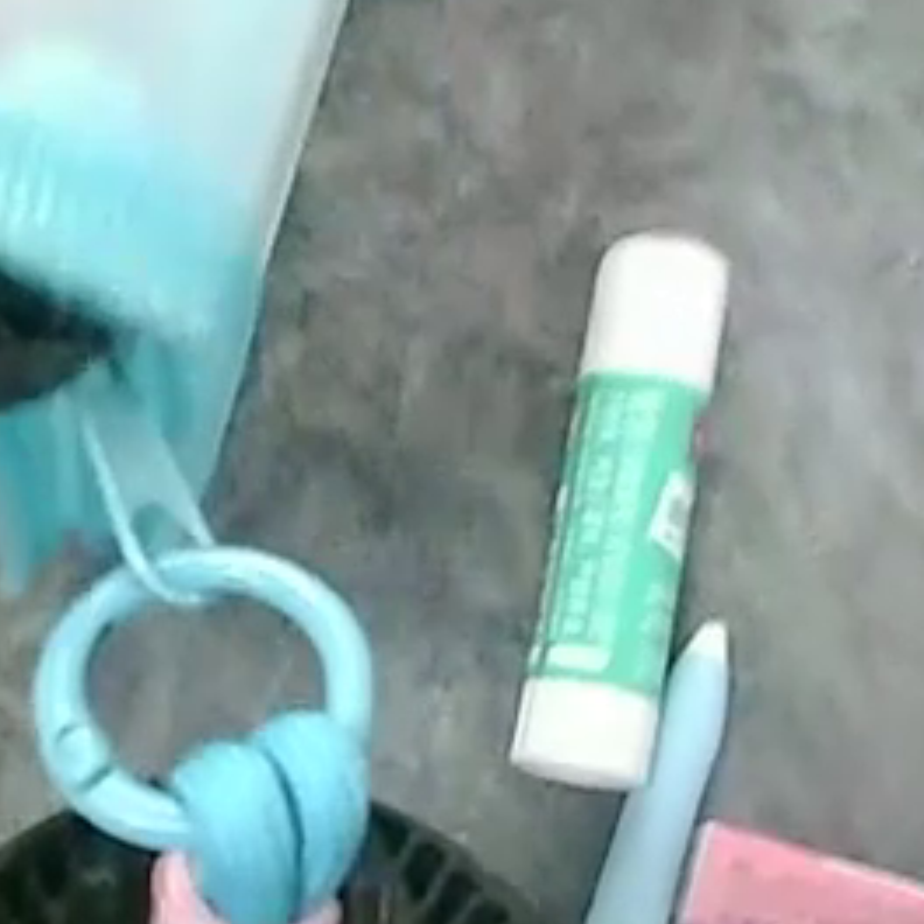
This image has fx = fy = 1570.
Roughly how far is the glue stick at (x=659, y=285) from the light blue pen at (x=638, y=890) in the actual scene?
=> 8.9cm.
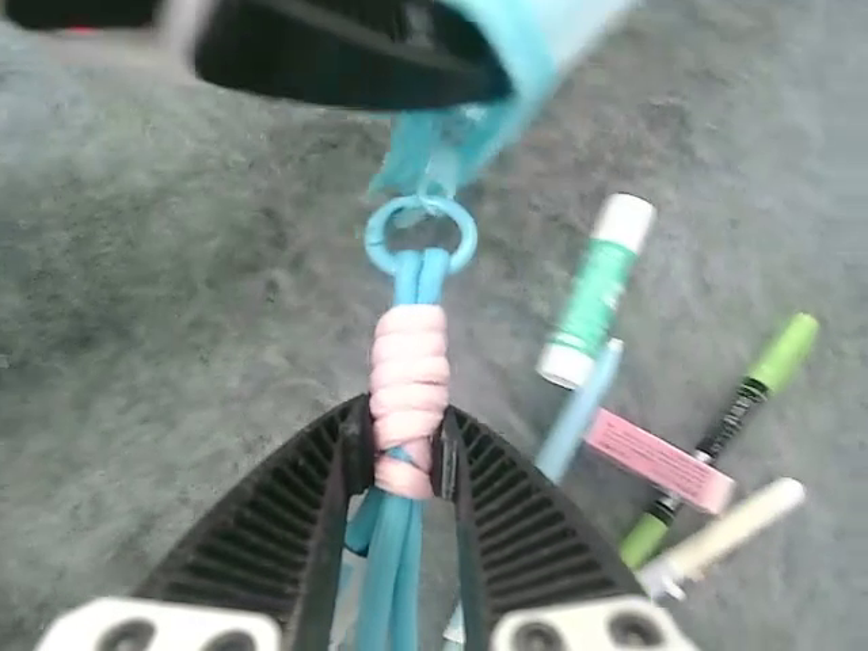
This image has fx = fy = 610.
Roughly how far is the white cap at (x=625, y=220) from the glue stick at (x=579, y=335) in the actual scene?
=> 5.3cm.
